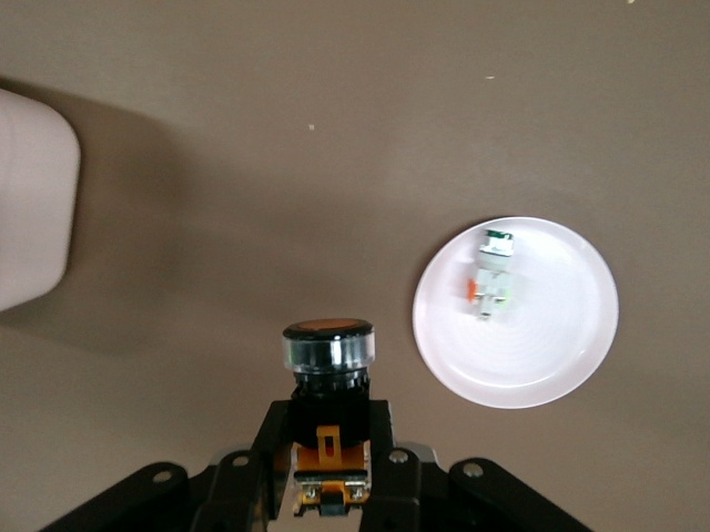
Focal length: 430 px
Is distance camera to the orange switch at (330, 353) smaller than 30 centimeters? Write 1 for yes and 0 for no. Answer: 1
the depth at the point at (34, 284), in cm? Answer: Around 40.5 centimeters.
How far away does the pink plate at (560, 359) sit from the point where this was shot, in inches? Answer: I'd say 16.3 inches.
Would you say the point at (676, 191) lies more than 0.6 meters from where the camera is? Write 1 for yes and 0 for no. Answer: 0
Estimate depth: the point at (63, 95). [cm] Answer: I'd say 42.0 centimeters.
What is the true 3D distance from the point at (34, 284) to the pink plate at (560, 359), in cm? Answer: The distance is about 51.0 centimeters.
